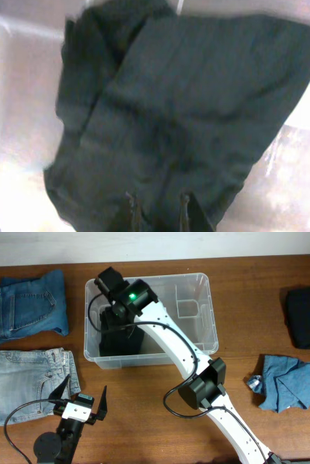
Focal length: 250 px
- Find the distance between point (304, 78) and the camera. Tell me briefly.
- Somewhere near 17.7 cm.
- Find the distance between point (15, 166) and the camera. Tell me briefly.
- Somewhere near 23.6 cm.
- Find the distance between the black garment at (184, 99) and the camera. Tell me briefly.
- Somewhere near 18.7 cm.
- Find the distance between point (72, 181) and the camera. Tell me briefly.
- Somewhere near 21.0 cm.
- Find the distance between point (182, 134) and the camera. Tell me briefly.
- Somewhere near 19.3 cm.
